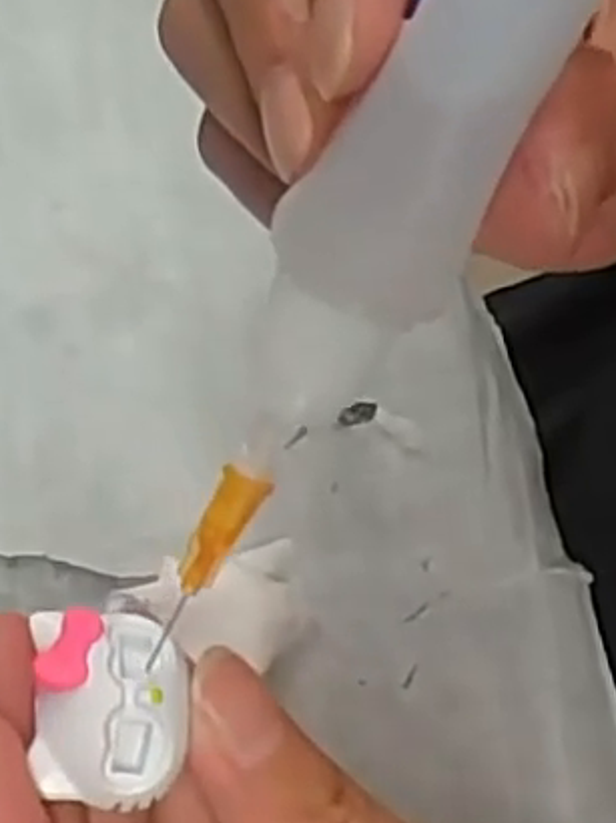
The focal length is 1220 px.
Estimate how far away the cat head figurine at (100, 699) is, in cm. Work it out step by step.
Edges: (108, 612), (110, 811)
Physical size ~ 2.6 cm
Size in the image = sqrt((110 - 108)**2 + (811 - 612)**2) = 199 px
Depth = focal length * physical size / size in the image = 1220 * 2.6 / 199 = 15.9 cm
